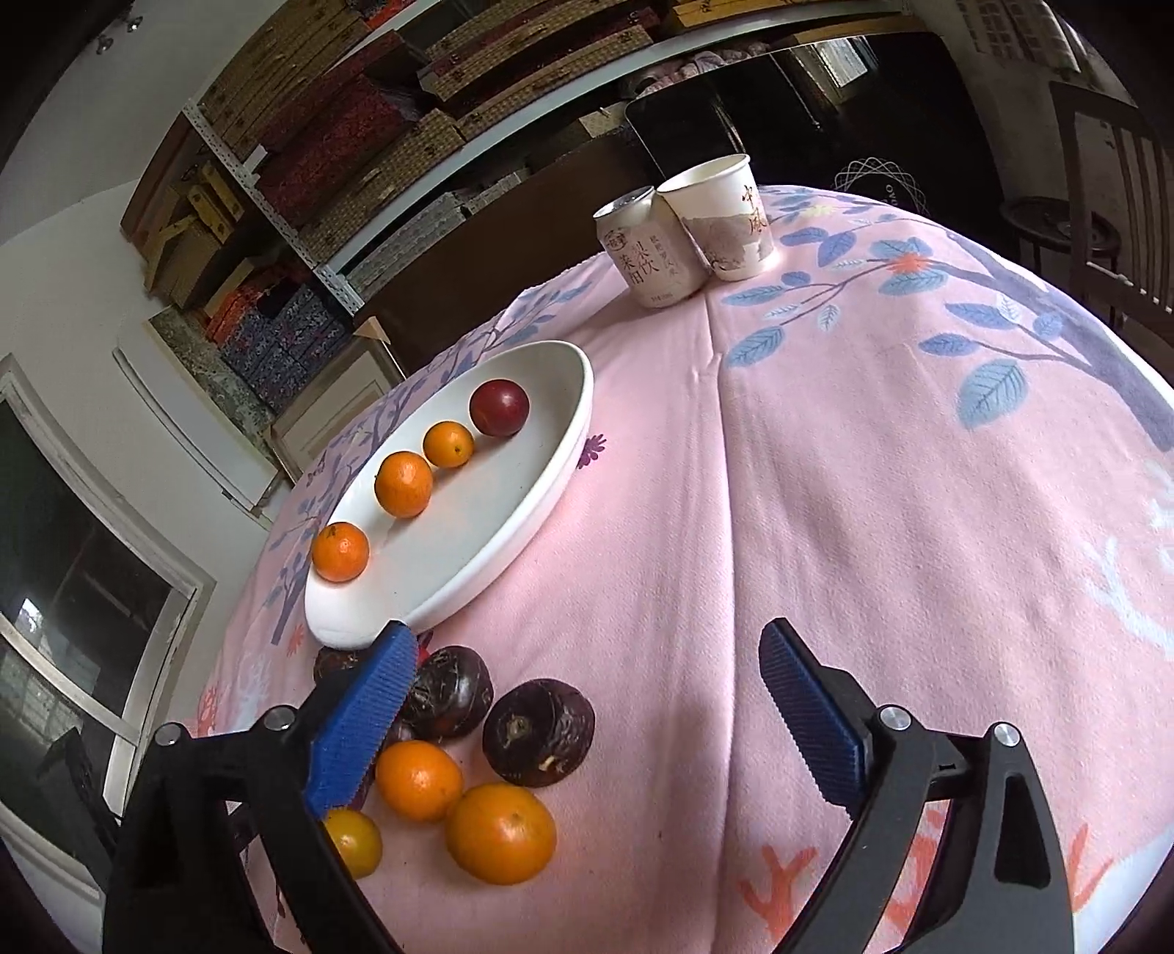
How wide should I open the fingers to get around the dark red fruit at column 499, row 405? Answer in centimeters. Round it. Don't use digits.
four centimetres
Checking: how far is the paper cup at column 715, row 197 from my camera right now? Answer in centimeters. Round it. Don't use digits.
twenty-four centimetres
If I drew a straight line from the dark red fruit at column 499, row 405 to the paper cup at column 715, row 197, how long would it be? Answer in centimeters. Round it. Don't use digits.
twenty centimetres
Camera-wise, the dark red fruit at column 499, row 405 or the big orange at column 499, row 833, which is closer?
the big orange
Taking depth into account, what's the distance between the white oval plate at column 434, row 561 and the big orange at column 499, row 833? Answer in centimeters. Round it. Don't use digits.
eighteen centimetres
